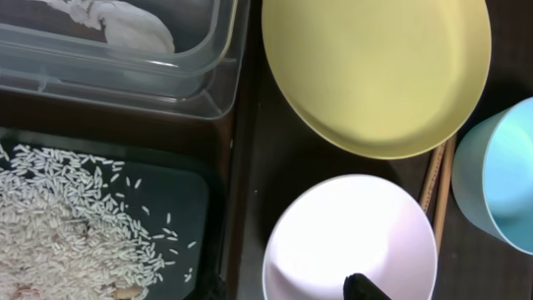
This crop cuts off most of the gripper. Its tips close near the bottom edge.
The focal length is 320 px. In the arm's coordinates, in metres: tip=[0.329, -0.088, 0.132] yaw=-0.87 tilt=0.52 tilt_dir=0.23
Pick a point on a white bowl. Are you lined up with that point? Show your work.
White bowl: pixel (354, 229)
Going straight down, the gripper lands at: (233, 225)
Error right in the picture ≈ 0.091 m
Error up in the picture ≈ -0.005 m
Picture right, in the arm's axes = (cos(yaw), sin(yaw)) = (cos(-0.87), sin(-0.87)) = (0.645, -0.764)
Picture up, in the arm's axes = (-sin(yaw), cos(yaw)) = (0.764, 0.645)
Move = error right × picture right + error up × picture up = 0.091 × (0.645, -0.764) + (-0.005) × (0.764, 0.645) = (0.055, -0.073) m
Goal = tip + move = (0.329, -0.088) + (0.055, -0.073) = (0.384, -0.161) m
Length of the move = √(0.055² + (-0.073)²) = 0.091 m
Lined up (within 0.02 m)? 0.091 ≥ 0.02, so no
